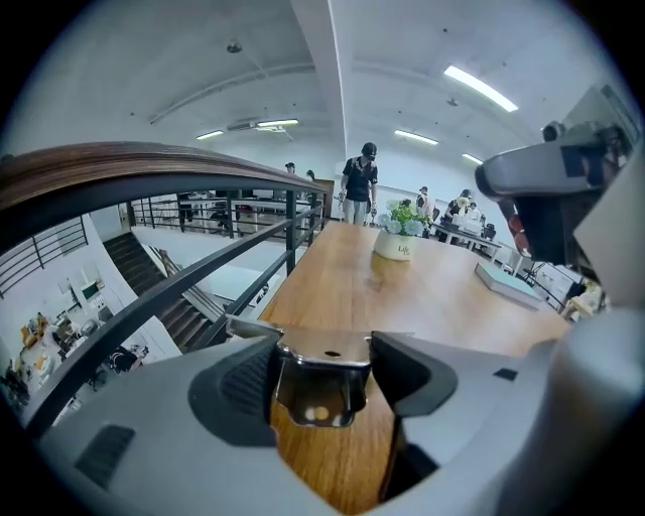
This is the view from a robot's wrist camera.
Prompt: I need to know: is the spot at (x=455, y=261) nearer the camera than the spot at (x=258, y=150) is?
Response: Yes.

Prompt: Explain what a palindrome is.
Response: A palindrome is a word or phrase that reads the same forwards and backwards, such as "level".

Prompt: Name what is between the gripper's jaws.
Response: A shiny metal bracket-like piece.

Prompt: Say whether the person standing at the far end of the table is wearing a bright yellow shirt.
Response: No, the shirt is dark.

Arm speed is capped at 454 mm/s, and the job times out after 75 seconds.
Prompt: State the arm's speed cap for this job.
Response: The arm's speed is capped at 454 mm/s.

Prompt: Is the spot at (x=449, y=338) further back in the scene than the wooden table near (x=403, y=293)?
Response: No.

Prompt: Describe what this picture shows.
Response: A wide-angle view from a gripper over a wooden table shows a potted flower plant and a book-like object on the table, with a railing and stairs to the left and people in the background of a white room.

